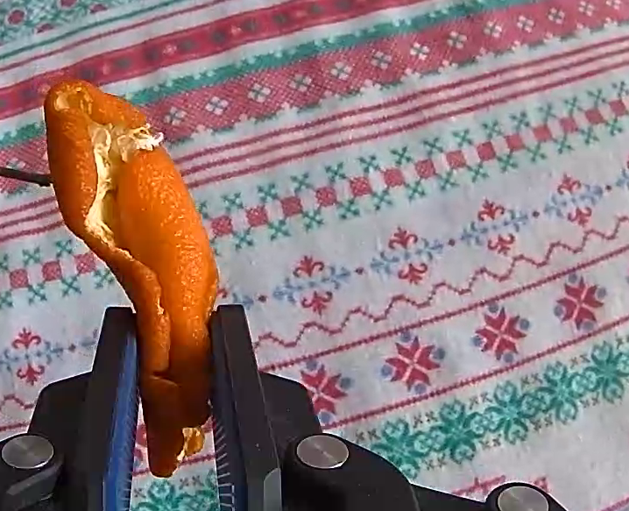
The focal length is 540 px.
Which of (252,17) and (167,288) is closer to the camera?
(167,288)

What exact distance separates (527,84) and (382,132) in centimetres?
5.9

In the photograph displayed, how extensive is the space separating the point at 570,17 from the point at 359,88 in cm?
9.2

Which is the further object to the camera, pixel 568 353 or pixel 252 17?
pixel 252 17

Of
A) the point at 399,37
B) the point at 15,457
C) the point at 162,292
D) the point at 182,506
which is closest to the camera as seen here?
the point at 15,457

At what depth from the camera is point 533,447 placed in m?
0.183

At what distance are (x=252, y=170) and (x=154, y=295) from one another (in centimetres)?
10.8

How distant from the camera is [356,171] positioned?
206mm

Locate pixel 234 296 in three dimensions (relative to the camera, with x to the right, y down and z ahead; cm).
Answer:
(-2.4, 1.3, 19.5)

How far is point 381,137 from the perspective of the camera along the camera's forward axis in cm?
20.9

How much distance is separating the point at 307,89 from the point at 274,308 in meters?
0.076

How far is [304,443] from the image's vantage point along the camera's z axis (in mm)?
82

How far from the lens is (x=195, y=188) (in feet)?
0.669

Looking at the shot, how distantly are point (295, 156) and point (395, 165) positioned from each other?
3.3 centimetres

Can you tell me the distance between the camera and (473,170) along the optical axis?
0.207 metres

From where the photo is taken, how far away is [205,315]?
10.9 centimetres

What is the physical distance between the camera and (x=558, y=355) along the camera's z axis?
19.0 centimetres

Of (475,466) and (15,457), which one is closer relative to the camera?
(15,457)

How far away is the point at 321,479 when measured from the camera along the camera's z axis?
77mm

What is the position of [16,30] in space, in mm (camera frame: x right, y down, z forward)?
(-116, -87, 218)

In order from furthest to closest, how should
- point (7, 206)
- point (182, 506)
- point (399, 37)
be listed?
point (399, 37)
point (7, 206)
point (182, 506)

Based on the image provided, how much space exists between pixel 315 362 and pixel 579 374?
0.084 m

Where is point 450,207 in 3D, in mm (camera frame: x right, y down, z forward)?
(44, -14, 203)
